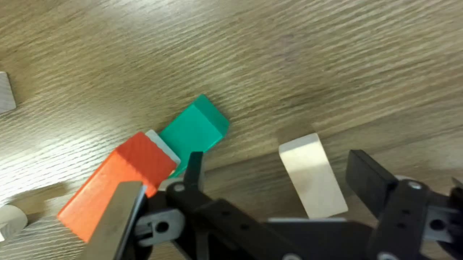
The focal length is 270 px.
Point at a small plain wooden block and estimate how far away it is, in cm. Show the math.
Position in the image: (313, 177)
Opposite edges: (294, 186), (332, 170)
Size in pixels = sqrt((332 - 294)^2 + (186 - 170)^2) = 41 px
True size: about 2.9 cm
Distance = focal length * true size / size in pixels = 270 * 2.9 / 41 = 19.1 cm
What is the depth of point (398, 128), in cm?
18.2
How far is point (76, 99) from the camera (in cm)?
20.3
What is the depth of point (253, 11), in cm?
16.8
